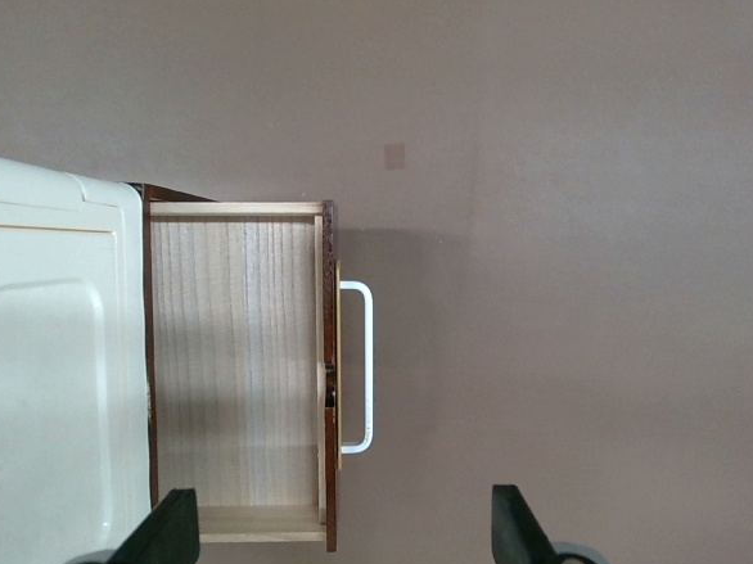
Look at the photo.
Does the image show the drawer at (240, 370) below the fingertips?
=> no
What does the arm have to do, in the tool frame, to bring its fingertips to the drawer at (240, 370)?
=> left: 118 mm, down: 57 mm and forward: 313 mm
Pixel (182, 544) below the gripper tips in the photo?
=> yes
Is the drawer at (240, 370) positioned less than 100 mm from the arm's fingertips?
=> no
